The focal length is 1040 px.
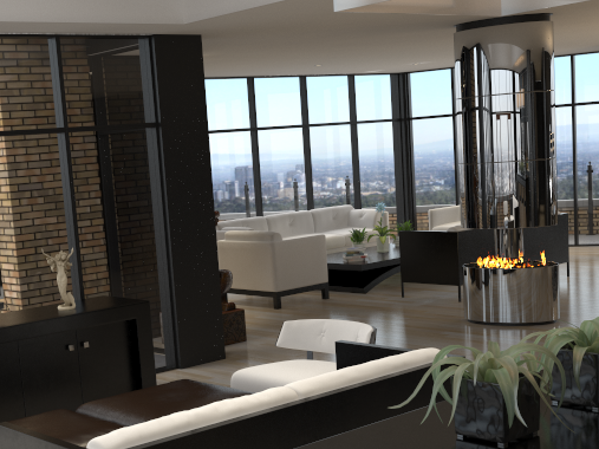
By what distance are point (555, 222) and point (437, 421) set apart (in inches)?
286

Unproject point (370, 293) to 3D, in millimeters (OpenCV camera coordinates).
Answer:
(820, 813, 12266)

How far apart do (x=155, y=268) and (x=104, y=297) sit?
2.43ft

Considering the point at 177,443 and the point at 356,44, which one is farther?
the point at 356,44

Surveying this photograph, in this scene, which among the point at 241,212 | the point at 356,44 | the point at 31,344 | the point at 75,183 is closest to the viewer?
the point at 31,344

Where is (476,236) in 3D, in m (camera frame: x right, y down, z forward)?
(1.88, 0.15, 11.39)

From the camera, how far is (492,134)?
31.4 feet

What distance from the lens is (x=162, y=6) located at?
25.6 ft

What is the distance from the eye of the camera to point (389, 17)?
870 centimetres

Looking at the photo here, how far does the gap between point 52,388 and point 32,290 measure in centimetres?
98

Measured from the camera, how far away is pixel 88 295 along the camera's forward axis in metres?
8.11

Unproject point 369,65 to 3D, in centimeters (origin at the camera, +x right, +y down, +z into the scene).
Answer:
(91, -210, 1427)

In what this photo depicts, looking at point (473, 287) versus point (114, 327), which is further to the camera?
point (473, 287)

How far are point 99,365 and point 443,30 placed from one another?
16.0ft

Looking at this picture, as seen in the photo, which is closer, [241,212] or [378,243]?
[378,243]

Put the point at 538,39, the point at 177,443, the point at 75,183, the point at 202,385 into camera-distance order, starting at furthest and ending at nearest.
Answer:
the point at 538,39 > the point at 75,183 > the point at 202,385 > the point at 177,443

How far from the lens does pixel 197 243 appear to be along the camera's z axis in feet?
28.7

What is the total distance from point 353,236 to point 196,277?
181 inches

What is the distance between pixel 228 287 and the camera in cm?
967

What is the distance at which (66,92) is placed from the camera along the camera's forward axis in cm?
798

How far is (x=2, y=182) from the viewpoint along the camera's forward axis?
7603 millimetres

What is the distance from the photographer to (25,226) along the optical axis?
7730 millimetres

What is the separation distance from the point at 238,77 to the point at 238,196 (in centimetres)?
160
